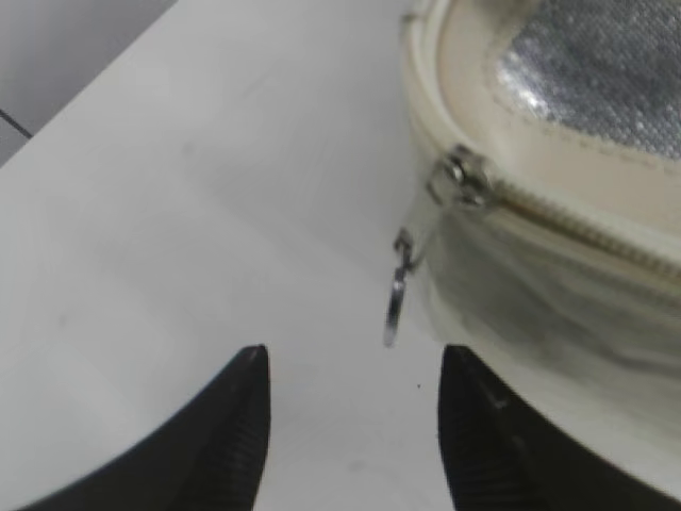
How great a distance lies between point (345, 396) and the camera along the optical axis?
22.7 cm

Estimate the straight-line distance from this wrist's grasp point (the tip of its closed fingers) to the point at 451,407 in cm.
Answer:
2.5

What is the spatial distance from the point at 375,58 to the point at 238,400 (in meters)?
0.249

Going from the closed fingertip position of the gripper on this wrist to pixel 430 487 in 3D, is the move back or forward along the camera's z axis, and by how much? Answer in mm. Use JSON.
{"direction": "forward", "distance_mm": 87}

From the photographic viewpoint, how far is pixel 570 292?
10.6 centimetres

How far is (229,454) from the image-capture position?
88 millimetres

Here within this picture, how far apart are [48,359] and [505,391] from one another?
243 millimetres

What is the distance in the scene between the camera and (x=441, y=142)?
0.097 meters

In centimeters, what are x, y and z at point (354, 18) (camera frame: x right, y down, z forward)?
(0.9, -13.1, 31.5)

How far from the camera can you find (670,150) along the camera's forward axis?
3.75 inches

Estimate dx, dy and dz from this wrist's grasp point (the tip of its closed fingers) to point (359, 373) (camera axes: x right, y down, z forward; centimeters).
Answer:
(0.5, 2.4, 11.0)

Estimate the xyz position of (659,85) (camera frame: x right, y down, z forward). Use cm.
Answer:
(6.1, -2.9, 10.1)

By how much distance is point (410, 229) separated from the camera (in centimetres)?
25.4

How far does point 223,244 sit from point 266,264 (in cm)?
2.7

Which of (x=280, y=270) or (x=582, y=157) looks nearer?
(x=582, y=157)

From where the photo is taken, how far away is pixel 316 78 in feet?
0.997

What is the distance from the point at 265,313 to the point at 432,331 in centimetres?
7.9

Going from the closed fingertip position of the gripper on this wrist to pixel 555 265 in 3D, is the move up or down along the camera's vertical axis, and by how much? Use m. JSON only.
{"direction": "up", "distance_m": 0.030}

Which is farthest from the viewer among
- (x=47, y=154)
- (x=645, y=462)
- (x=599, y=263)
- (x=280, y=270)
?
(x=47, y=154)

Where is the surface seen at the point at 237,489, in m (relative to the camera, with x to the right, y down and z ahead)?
(-0.018, 0.045, 0.094)

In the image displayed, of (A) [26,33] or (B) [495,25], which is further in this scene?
(A) [26,33]

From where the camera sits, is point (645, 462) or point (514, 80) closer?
point (514, 80)

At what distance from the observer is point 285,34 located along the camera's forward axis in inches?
12.71

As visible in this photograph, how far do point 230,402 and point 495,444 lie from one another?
0.044m

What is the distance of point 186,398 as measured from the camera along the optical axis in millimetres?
240

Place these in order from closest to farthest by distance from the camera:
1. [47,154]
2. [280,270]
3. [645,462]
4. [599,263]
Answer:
1. [599,263]
2. [645,462]
3. [280,270]
4. [47,154]

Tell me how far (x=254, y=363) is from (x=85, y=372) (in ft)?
0.617
